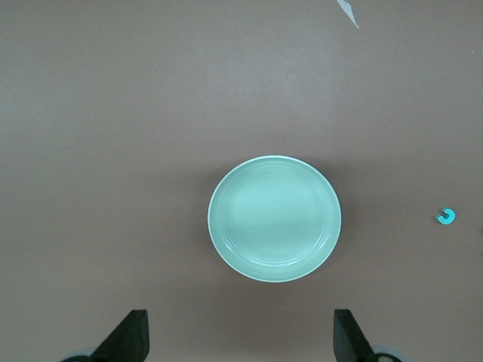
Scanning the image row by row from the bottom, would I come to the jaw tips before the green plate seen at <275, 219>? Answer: yes
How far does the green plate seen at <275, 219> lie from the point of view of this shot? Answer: 48.7 centimeters
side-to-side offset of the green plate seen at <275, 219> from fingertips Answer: right 3.0 centimeters
